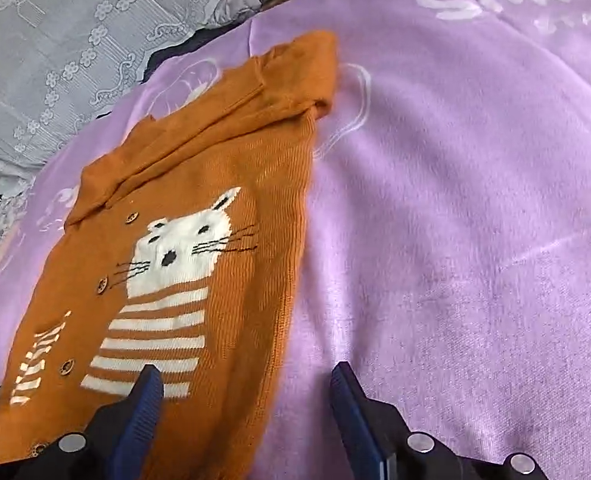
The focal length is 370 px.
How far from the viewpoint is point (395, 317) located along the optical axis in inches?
4.77

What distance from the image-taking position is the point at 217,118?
281mm

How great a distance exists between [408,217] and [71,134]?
3.162 ft

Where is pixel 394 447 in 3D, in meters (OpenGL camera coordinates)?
(0.024, -0.047, -0.072)

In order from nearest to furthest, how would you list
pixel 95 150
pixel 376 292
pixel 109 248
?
pixel 376 292 → pixel 109 248 → pixel 95 150

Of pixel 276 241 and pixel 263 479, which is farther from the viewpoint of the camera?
pixel 276 241

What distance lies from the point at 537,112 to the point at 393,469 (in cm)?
15.7

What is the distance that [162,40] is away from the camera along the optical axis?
25.66 inches

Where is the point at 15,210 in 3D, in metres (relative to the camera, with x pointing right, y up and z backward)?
(-0.767, 0.104, -0.801)

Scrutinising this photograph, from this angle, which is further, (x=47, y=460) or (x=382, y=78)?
(x=382, y=78)

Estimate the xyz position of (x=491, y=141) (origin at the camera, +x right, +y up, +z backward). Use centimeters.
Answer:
(8.6, 4.4, -14.0)

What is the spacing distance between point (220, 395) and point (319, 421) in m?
0.040

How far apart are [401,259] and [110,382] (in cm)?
14.8

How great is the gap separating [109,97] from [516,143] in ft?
2.828

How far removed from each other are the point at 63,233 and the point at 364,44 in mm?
374

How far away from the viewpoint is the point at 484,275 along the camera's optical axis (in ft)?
0.366

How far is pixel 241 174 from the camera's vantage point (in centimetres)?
21.5

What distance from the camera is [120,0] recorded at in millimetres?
574

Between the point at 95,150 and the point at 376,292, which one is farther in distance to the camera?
the point at 95,150

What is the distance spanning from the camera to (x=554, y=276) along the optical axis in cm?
9.8

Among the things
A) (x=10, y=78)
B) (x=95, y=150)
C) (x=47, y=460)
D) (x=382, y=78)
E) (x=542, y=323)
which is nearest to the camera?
(x=47, y=460)

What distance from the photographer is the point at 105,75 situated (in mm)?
703

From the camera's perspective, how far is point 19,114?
2.436 ft
